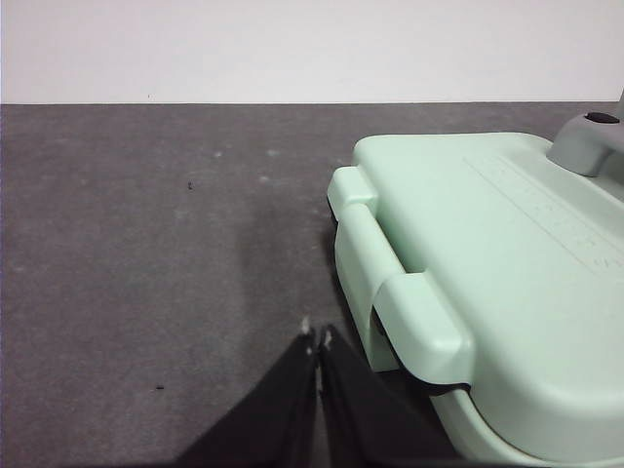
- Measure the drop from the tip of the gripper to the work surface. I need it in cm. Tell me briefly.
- I'd estimate 12.1 cm.
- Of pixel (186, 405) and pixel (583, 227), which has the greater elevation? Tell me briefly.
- Pixel (583, 227) is higher.
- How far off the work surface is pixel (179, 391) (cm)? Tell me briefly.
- It's 0.0 cm up.
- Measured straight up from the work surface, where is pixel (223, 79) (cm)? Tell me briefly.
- It's 3.5 cm up.
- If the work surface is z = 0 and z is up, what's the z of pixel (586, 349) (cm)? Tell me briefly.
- Its height is 9.3 cm.
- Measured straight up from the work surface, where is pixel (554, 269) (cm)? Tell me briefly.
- Its height is 9.3 cm.
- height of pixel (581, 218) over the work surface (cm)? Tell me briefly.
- Its height is 9.3 cm.
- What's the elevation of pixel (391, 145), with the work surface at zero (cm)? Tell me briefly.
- Its height is 9.0 cm.
